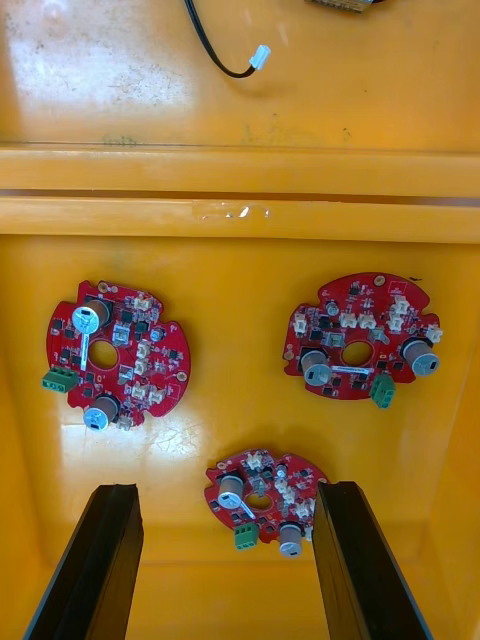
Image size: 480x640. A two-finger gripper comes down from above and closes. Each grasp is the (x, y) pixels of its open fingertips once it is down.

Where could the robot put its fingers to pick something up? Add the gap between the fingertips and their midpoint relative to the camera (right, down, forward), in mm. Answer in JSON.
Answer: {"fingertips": [[64, 397], [97, 269]], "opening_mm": 90, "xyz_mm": [-92, 17, 238]}

